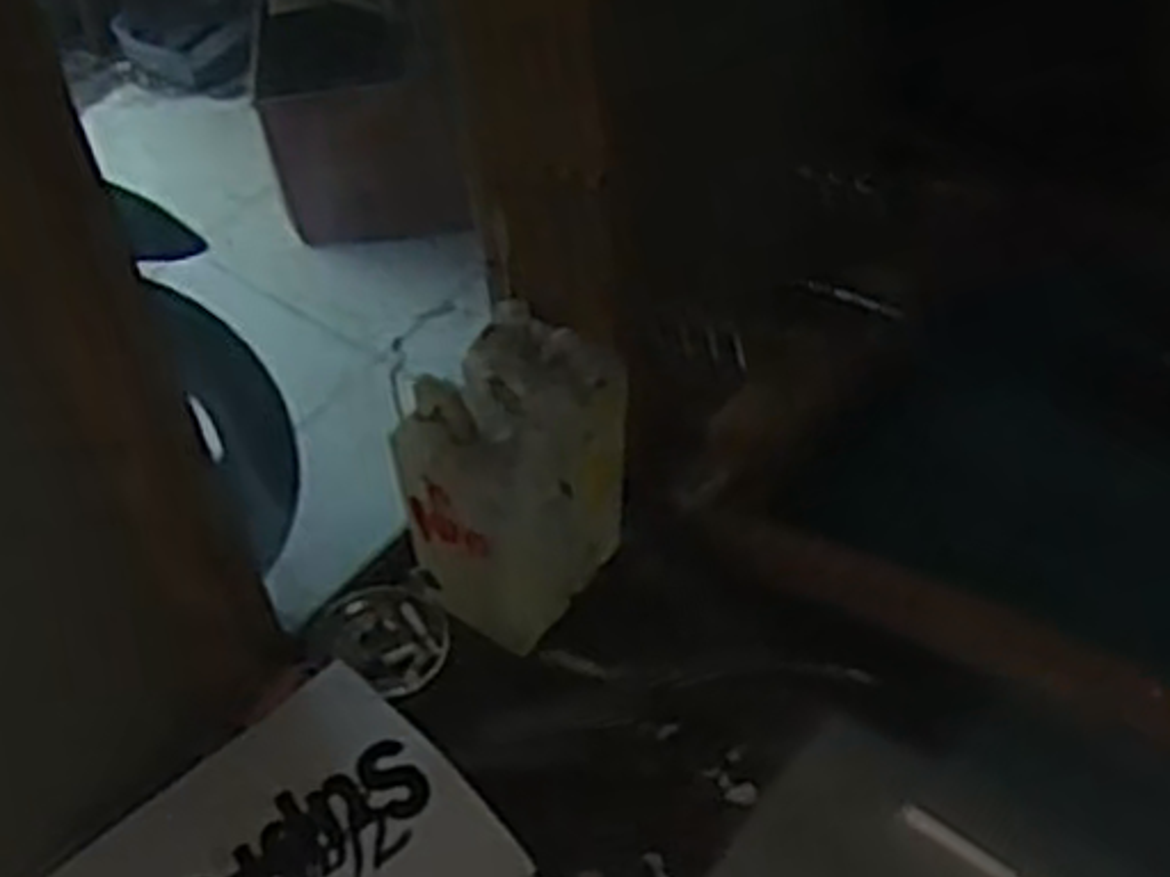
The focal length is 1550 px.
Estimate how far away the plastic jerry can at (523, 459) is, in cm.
107.7
